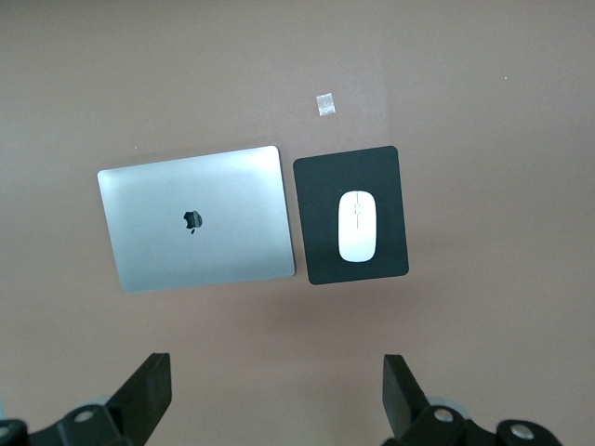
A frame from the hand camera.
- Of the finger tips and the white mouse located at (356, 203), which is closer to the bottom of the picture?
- The finger tips.
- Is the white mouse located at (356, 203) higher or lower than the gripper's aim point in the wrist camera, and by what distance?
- 6.3 cm up.
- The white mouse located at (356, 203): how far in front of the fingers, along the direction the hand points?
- Around 40.9 cm.
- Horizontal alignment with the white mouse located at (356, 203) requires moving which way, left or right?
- Right.
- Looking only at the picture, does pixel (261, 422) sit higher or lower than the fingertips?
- Lower.
